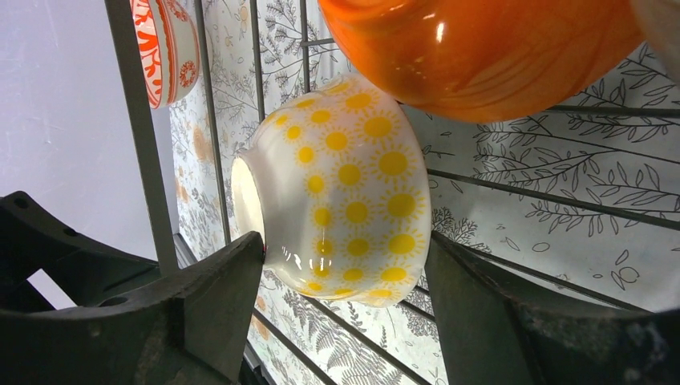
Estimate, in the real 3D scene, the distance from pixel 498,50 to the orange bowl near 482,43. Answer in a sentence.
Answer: That's roughly 4 millimeters.
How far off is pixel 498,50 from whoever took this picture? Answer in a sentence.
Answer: I'd say 81 millimeters.
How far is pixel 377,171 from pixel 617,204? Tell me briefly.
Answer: Somewhere around 88 millimeters.
